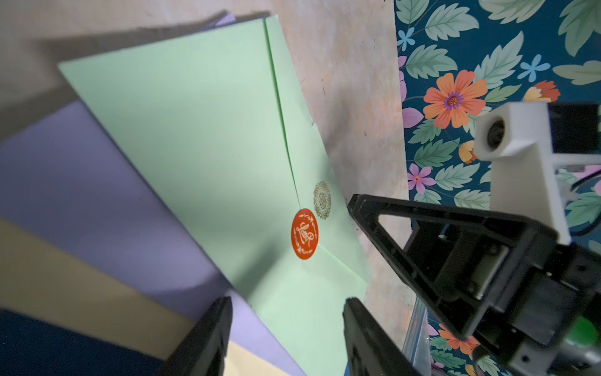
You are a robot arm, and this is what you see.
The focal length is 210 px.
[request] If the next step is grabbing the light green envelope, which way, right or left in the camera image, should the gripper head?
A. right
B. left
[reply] B
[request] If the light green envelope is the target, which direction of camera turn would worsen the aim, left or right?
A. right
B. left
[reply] A
